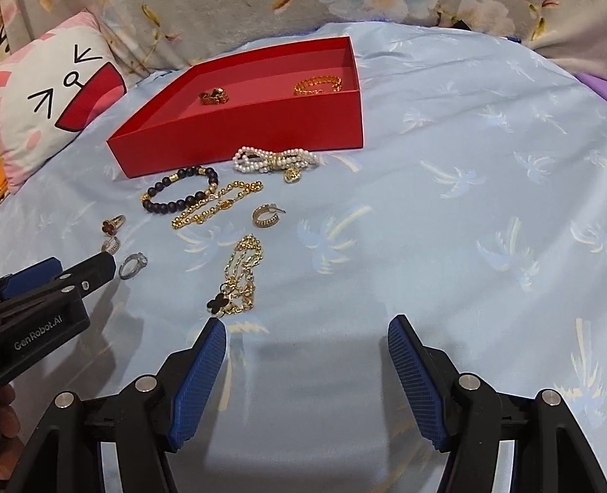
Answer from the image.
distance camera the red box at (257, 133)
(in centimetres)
22.8 cm.
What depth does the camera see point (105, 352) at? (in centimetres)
14.4 cm.
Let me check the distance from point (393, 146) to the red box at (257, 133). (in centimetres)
10.9 cm.
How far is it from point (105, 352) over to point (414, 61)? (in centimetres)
48.2 cm.
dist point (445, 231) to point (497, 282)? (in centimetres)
4.3 cm.
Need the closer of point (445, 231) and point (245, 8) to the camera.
Point (445, 231).
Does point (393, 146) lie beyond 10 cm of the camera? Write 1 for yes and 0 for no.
1
